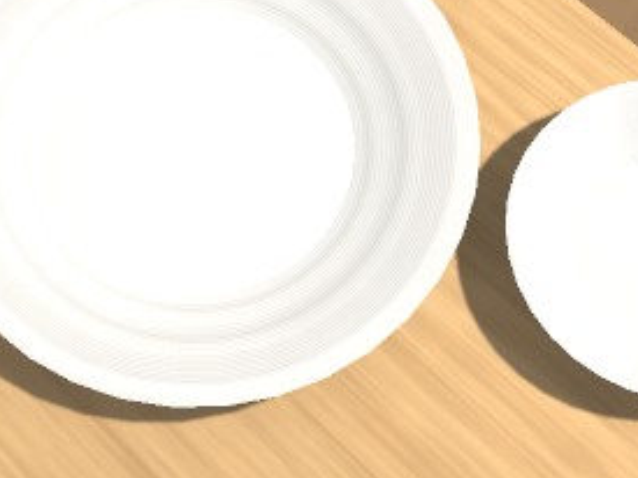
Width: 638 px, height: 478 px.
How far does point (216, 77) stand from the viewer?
57.6 centimetres

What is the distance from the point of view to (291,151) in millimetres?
567

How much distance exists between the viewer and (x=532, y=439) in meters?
0.535

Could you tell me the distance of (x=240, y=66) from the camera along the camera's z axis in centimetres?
57.9

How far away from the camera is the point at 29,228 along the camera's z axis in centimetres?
54.2

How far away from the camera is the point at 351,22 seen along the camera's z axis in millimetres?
582

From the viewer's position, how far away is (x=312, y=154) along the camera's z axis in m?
0.567

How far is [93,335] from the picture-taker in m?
0.523

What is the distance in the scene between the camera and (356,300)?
535 mm
